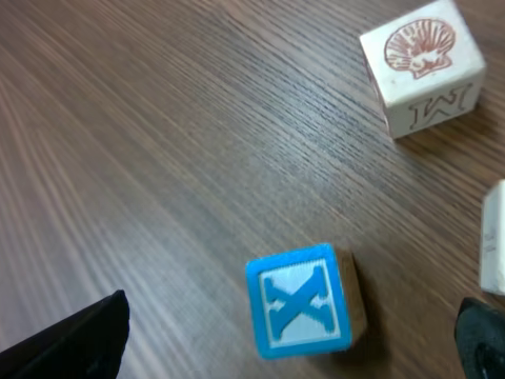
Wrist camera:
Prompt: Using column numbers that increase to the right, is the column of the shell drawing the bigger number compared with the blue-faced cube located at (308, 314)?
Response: yes

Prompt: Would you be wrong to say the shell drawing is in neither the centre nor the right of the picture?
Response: yes

